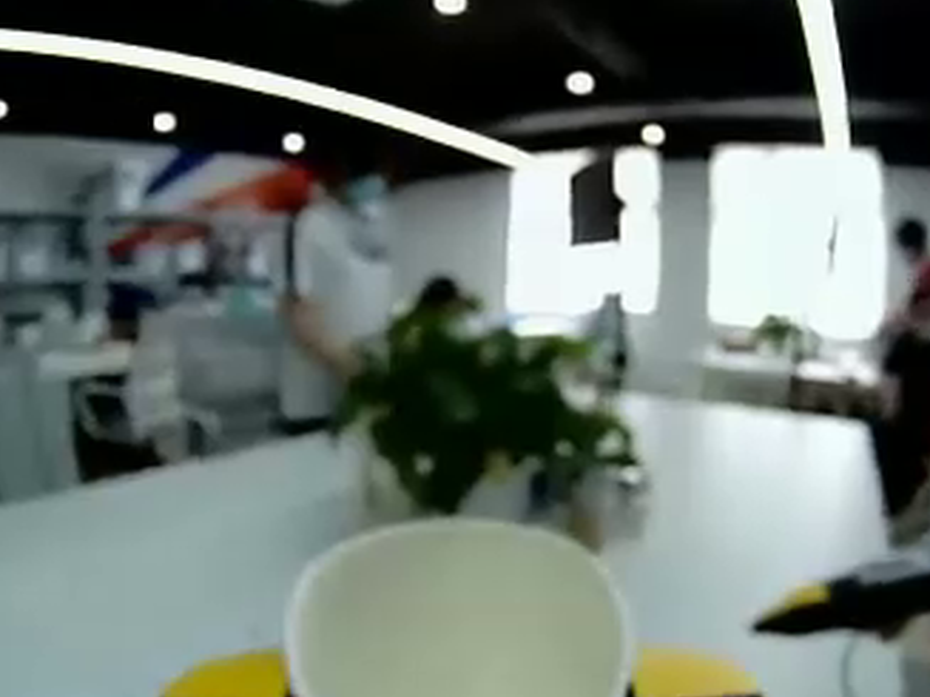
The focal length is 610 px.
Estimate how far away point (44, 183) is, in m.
3.99
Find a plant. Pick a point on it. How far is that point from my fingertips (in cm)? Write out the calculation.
Where the fingertips would meet: at (428, 626), depth: about 12.4 cm
Plant: at (453, 402), depth: about 69.6 cm
Forward = object depth - fingertip depth = 69.6 - 12.4 = 57.2 cm
Right of the fingertips: about 1.8 cm
Down from the fingertips: about -3.9 cm
Straight-line distance = sqrt(forward^2 + right^2 + down^2) = sqrt(57.2^2 + 1.8^2 + (-3.9)^2) = 57.4 cm
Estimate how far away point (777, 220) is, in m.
4.57
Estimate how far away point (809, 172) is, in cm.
432.6
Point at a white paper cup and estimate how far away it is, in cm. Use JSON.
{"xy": [459, 652], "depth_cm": 11.9}
